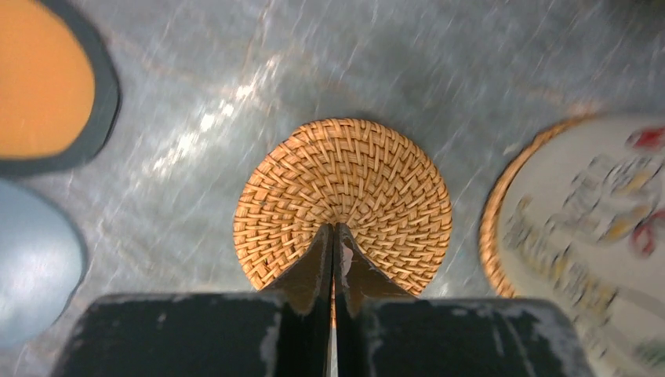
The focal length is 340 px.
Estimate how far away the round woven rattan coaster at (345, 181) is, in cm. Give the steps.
Physical size ≈ 9.2 cm
Opposite edges: (238, 201), (451, 209)
Size in the image = √((451 − 238)² + (209 − 201)²) = 213 px
Depth = focal length × physical size ÷ size in the image = 340 × 9.2 ÷ 213 = 14.7 cm
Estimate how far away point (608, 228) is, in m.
0.103
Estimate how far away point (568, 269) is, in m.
0.114
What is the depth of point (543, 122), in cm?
15.5
